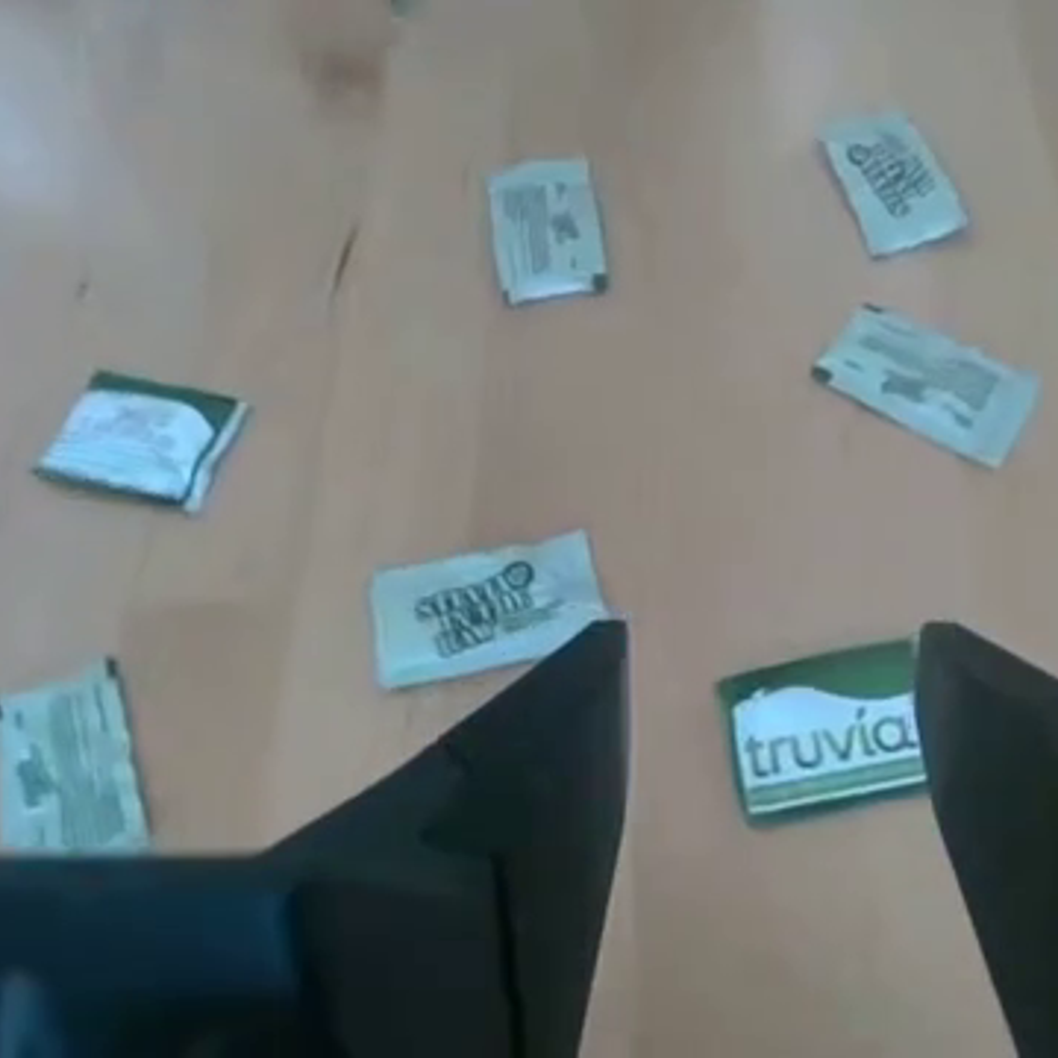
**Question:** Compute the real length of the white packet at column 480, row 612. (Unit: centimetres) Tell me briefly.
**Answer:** Best guess, 6.2 cm.

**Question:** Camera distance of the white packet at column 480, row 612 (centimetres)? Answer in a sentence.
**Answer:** The camera is 26.2 cm from the white packet at column 480, row 612.

